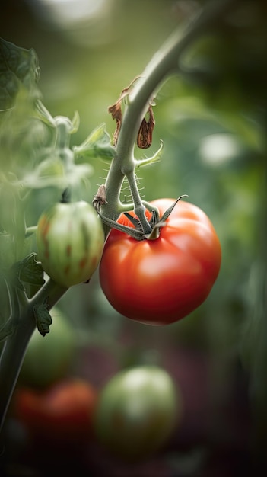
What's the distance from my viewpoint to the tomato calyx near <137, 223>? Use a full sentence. In this image, the depth of the tomato calyx near <137, 223> is roughly 46.2 centimeters.
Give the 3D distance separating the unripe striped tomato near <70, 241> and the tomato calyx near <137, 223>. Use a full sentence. The estimated distance from the tomato calyx near <137, 223> to the unripe striped tomato near <70, 241> is 6.7 centimeters.
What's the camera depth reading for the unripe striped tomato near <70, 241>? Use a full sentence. In this image, the depth of the unripe striped tomato near <70, 241> is roughly 40.6 centimeters.
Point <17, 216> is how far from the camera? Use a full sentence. Along the camera's viewing axis, point <17, 216> is 44.2 centimeters out.
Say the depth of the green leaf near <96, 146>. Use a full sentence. The depth of the green leaf near <96, 146> is 41.4 centimeters.
